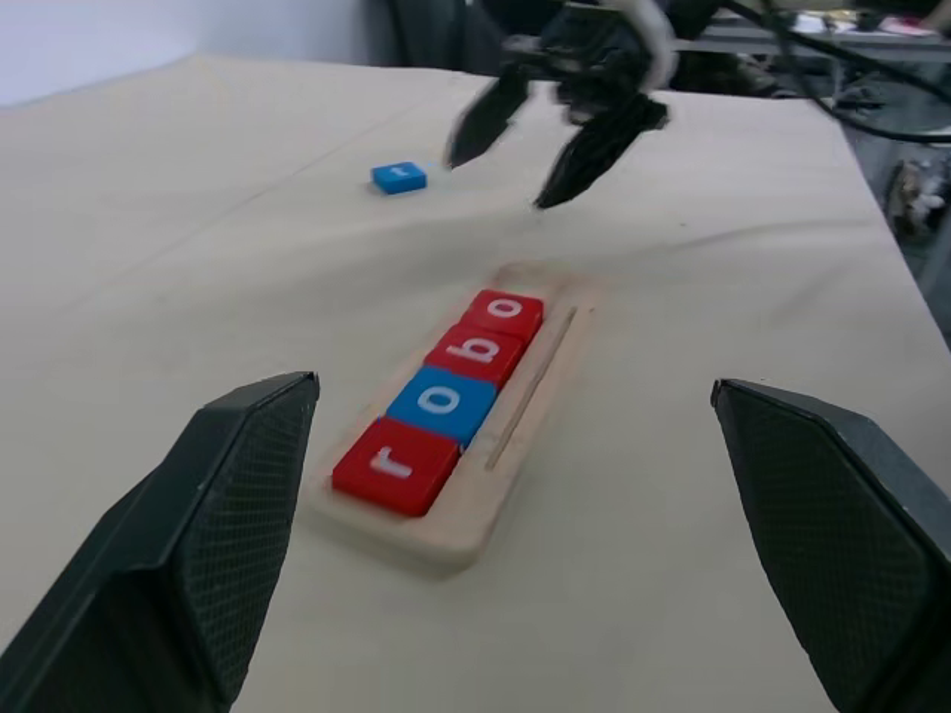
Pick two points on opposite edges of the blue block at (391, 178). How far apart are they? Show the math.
Actual size ≈ 4.0 cm
Endpoints: (372, 182), (426, 173)
Size in the image = √((426 − 372)² + (182 − 173)²) = 55 px
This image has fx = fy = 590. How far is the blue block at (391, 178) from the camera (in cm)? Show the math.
Distance from the camera = focal length × actual size / size in the image = 590 × 4.0 / 55 = 42.9 cm
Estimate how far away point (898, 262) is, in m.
0.33
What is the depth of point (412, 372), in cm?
24.8
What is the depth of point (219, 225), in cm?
37.3
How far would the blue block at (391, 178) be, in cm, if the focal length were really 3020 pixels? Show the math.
Distance from the camera = focal length × actual size / size in the image = 3020 × 4.0 / 55 = 219.6 cm
